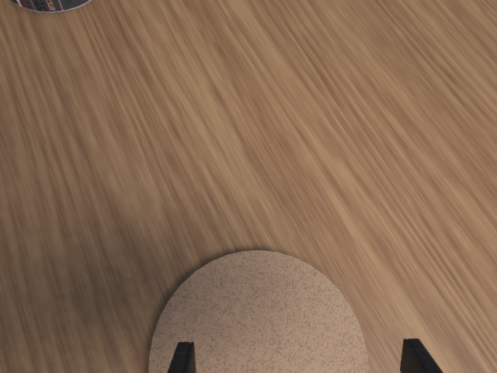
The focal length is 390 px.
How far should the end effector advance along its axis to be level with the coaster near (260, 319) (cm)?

5.3 cm

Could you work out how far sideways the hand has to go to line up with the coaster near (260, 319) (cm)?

1.0 cm to the left

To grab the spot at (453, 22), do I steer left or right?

right

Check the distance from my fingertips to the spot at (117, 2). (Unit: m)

0.243 m

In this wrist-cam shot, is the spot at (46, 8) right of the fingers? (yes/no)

no

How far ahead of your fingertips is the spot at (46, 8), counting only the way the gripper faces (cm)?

16.0 cm

